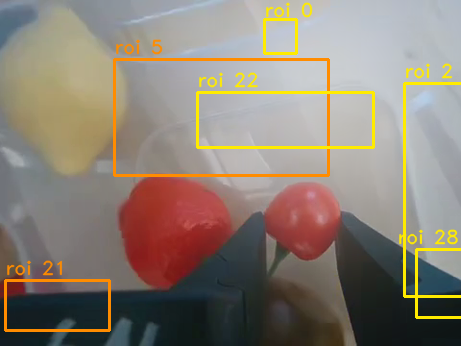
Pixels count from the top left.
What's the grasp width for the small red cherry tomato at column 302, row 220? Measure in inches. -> 1
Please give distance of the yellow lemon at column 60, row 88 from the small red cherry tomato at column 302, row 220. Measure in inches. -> 4
